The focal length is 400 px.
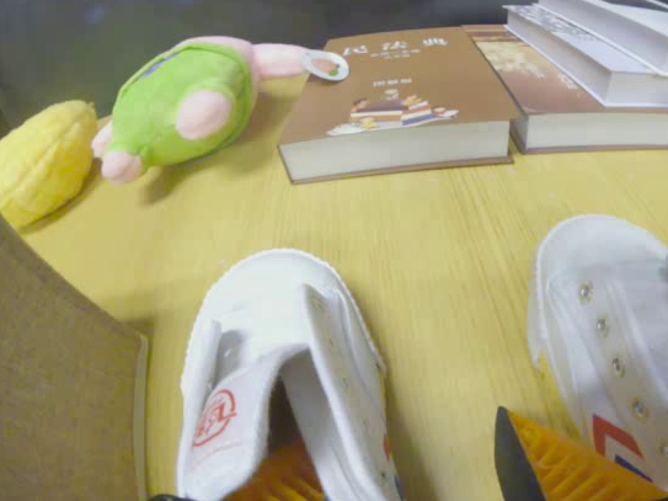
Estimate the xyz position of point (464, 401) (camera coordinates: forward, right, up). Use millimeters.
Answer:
(171, 58, -83)

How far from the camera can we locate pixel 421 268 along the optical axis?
0.752 feet

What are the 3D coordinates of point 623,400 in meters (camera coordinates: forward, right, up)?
(0.094, 0.088, -0.055)

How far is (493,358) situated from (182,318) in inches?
7.48

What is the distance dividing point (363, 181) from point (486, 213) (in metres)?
0.095

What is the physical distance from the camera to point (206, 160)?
37.0 cm

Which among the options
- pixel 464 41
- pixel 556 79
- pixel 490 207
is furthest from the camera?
pixel 464 41

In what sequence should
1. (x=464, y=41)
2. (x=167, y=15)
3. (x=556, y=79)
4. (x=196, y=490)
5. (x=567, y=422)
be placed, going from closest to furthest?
(x=196, y=490) → (x=567, y=422) → (x=556, y=79) → (x=464, y=41) → (x=167, y=15)

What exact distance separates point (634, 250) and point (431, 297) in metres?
0.111

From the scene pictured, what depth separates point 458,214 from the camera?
0.820ft

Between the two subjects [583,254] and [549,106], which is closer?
[583,254]

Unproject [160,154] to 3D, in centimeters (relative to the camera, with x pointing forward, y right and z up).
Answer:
(32.3, -15.6, 9.4)

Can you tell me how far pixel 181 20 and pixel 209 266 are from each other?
0.598 meters

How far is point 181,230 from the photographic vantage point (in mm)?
309

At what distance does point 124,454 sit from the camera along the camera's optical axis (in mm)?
169

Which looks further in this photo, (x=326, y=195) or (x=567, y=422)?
(x=326, y=195)

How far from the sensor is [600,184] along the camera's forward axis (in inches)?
9.39

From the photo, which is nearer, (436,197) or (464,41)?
(436,197)

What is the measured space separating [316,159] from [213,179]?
0.111 meters

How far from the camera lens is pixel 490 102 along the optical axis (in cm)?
26.8

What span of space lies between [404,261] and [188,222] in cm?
18.2

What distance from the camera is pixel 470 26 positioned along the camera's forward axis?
433 millimetres

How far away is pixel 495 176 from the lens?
26.6 centimetres
